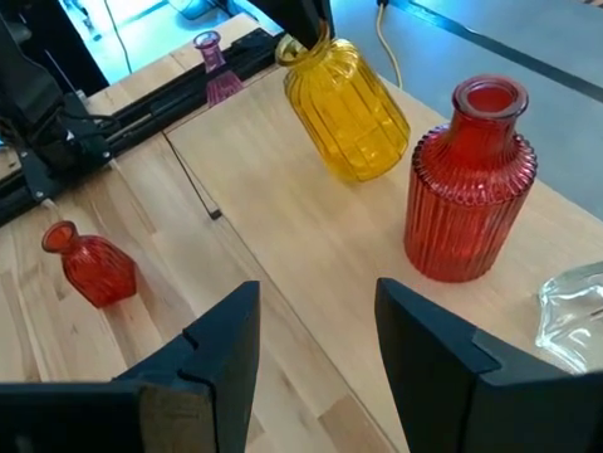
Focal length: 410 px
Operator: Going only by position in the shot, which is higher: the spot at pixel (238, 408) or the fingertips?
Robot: the fingertips
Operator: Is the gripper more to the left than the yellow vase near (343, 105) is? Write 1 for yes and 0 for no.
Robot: 1
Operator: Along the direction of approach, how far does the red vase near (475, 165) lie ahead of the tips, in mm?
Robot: 94 millimeters
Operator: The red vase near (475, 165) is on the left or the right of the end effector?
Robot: right
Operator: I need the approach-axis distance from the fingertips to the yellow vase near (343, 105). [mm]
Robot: 182 millimeters
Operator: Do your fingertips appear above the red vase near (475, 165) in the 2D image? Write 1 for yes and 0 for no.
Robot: 0
